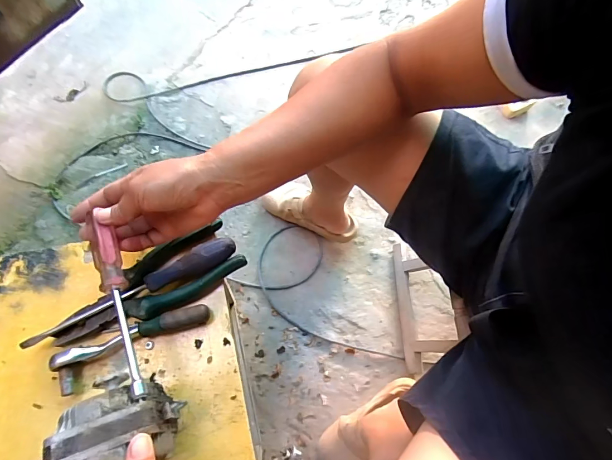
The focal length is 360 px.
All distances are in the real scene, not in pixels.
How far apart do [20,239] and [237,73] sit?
70.1 centimetres

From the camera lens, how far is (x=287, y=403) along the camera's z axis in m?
0.745

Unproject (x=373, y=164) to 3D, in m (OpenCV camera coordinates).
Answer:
(0.081, -0.079, 0.432)

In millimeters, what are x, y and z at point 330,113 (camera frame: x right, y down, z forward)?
(23, -107, 329)

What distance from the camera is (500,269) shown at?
16.03 inches

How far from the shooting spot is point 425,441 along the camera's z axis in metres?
0.375

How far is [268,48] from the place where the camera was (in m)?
1.051

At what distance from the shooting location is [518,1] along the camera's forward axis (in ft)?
0.674

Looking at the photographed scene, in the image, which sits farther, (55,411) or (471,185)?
(471,185)

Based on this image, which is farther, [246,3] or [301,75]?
[246,3]

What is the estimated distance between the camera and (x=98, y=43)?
1066 millimetres

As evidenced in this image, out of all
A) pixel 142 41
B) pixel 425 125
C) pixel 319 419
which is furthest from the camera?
pixel 142 41

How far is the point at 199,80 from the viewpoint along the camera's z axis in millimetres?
1009

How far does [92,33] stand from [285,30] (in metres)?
0.578

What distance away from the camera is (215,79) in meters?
1.014

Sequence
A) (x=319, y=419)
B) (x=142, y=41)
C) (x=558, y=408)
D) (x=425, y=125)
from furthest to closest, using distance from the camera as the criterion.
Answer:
(x=142, y=41) > (x=319, y=419) > (x=425, y=125) > (x=558, y=408)

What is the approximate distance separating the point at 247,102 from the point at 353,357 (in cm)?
72.0

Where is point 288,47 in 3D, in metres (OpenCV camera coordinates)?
(-0.052, -0.541, 1.057)

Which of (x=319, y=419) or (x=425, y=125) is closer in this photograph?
(x=425, y=125)

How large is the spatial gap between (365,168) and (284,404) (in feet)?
1.799

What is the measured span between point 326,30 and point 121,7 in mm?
644

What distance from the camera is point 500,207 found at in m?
0.425

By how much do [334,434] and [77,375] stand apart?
519mm
